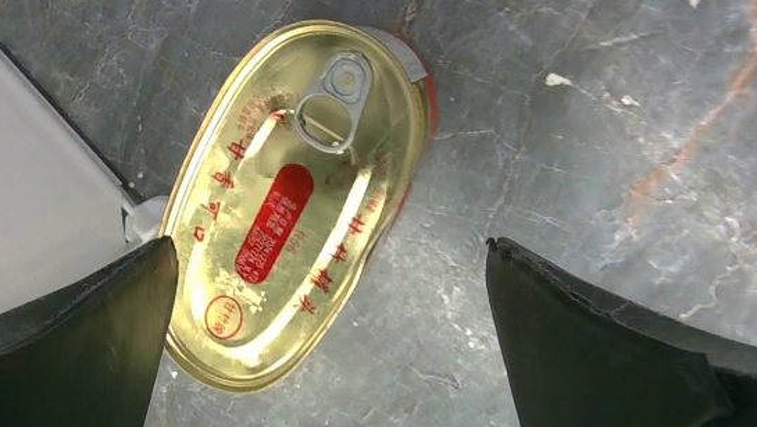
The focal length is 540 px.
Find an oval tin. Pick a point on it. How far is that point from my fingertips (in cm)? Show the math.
Where the fingertips would meet: at (329, 257), depth ~ 14.9 cm
Oval tin: at (275, 221), depth ~ 18.9 cm
Ahead = object depth - fingertip depth = 18.9 - 14.9 = 4.0 cm
Right of the fingertips ~ -1.9 cm
Down from the fingertips ~ -0.8 cm
Straight-line distance = sqrt(ahead**2 + right**2 + down**2) = sqrt(4.0**2 + (-1.9)**2 + (-0.8)**2) = 4.5 cm
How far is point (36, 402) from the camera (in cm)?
8.0
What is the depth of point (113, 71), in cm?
23.5
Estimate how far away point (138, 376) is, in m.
0.12
